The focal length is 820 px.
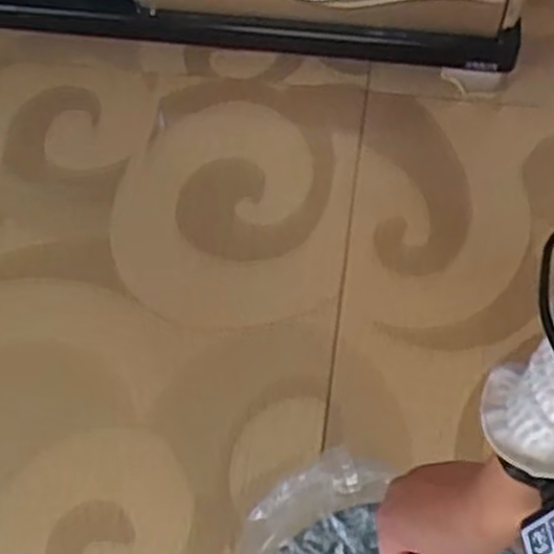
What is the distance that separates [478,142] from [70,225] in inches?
24.41

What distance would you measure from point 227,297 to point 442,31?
0.51 m

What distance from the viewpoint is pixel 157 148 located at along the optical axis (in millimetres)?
1198

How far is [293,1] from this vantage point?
116.1 centimetres

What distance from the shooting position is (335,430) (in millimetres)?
1010

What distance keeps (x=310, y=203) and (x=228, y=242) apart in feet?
0.44

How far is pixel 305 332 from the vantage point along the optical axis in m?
1.08

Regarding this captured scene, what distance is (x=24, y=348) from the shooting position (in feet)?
3.51

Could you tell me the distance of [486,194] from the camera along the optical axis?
119.7 centimetres

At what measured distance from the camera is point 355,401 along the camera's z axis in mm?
1026

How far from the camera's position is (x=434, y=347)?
3.516 feet

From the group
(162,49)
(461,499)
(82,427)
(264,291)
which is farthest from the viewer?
(162,49)

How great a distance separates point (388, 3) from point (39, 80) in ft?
1.91

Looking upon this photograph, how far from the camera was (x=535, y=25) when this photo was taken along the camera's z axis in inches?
53.51

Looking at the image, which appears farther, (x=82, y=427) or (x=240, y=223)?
(x=240, y=223)

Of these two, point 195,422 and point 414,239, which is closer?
point 195,422

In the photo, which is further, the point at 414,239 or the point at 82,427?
the point at 414,239

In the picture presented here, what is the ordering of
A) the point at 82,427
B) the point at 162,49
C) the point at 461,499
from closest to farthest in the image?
the point at 461,499 → the point at 82,427 → the point at 162,49

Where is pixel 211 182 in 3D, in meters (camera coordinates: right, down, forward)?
(-0.095, -0.136, 1.193)

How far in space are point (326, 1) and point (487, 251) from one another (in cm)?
41.9

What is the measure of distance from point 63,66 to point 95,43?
77mm

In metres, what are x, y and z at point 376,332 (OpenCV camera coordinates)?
(0.131, 0.073, 1.078)

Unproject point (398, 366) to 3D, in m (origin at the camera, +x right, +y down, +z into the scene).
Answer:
(0.157, 0.115, 1.052)
